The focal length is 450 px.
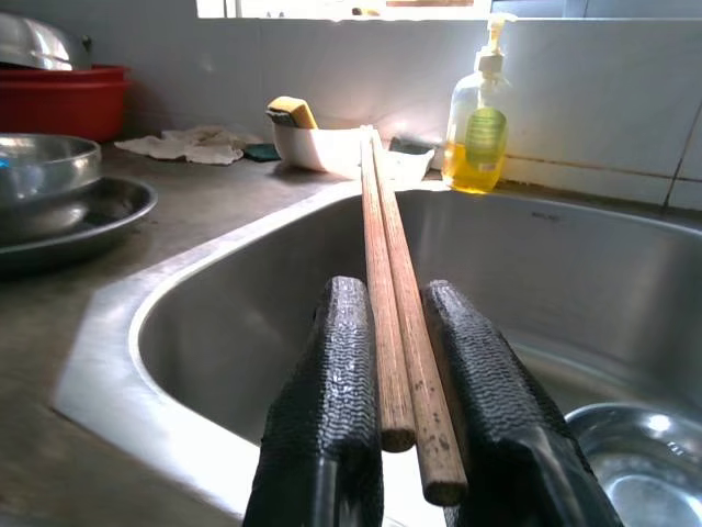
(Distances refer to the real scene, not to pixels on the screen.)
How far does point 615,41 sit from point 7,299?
1.904 feet

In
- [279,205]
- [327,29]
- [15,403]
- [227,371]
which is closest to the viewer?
[15,403]

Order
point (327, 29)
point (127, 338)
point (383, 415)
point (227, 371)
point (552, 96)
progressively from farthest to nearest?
point (327, 29), point (552, 96), point (227, 371), point (127, 338), point (383, 415)

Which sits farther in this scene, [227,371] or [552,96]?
[552,96]

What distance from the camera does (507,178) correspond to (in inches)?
22.41

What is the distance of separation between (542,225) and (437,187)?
0.420 feet

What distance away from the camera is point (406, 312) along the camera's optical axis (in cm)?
9.3

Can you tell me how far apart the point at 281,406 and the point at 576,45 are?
21.94 inches

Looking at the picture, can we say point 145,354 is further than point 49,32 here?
No

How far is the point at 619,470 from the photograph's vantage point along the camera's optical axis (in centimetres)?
36.5

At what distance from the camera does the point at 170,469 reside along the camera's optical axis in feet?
0.49

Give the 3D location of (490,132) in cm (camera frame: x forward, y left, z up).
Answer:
(49.5, -15.2, 14.0)

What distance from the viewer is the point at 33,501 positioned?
138mm

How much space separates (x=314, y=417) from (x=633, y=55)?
0.56 m

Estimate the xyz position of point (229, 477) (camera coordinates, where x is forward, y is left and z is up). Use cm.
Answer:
(14.9, 4.2, -7.3)

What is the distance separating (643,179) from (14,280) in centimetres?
59.0

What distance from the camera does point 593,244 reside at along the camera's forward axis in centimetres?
48.4

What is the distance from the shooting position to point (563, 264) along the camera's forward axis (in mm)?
505

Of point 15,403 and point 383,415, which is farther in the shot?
point 15,403

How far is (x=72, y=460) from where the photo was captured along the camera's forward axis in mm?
152

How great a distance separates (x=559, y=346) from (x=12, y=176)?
53.8 centimetres

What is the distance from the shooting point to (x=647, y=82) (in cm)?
47.1

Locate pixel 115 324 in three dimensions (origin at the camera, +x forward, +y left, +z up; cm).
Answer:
(23.1, 12.5, -3.5)
